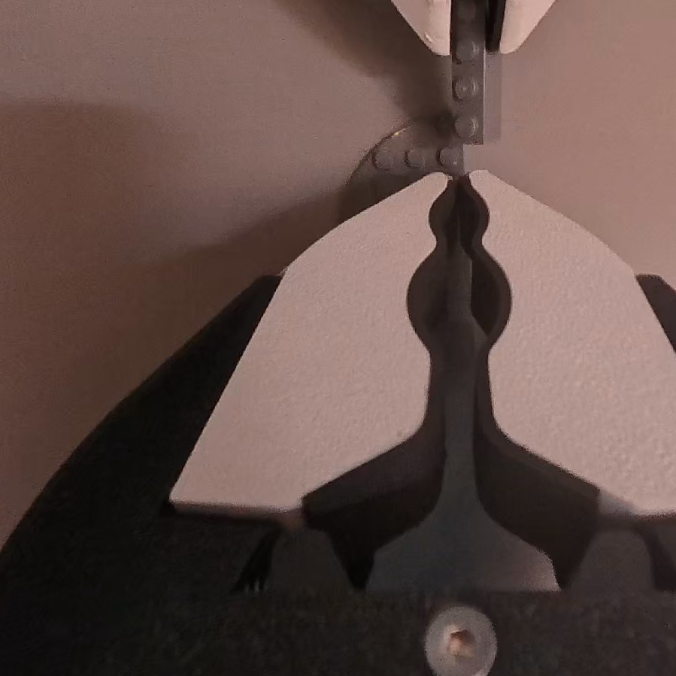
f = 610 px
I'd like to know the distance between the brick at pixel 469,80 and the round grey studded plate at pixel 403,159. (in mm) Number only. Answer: 33
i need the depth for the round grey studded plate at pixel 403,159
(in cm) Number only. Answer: 14.8
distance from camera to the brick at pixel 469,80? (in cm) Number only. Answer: 11.8
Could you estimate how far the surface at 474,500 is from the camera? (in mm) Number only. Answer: 152
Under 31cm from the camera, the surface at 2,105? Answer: yes
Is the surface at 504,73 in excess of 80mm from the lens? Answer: yes
